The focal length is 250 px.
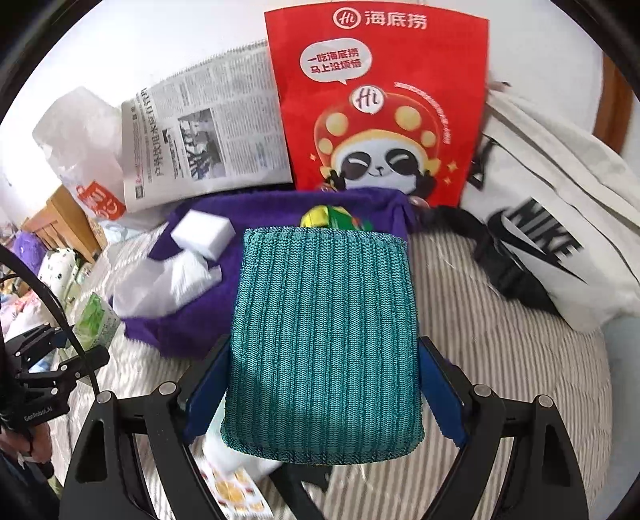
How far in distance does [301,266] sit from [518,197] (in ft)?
0.83

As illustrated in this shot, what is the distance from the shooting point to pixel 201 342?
203 millimetres

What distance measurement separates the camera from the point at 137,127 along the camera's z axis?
0.27 metres

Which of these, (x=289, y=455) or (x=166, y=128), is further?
(x=166, y=128)

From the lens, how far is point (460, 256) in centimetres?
27.1

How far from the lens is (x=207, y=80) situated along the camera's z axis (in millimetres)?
226

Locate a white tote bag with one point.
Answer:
(561, 240)

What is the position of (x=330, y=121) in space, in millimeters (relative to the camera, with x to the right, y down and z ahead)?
(11, -160, 253)

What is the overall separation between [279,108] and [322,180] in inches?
4.40

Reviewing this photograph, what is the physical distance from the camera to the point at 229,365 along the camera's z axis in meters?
0.09

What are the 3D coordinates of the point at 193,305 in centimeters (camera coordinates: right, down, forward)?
(-15.3, 5.3, 26.7)

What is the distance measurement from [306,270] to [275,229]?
0.100 ft

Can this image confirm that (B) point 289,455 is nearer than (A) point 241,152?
Yes

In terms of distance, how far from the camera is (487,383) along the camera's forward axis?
0.568 feet

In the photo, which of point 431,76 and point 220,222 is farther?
point 220,222

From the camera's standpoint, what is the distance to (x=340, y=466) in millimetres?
150

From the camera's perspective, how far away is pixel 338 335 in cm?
10.0

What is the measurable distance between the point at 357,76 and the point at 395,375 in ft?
0.89
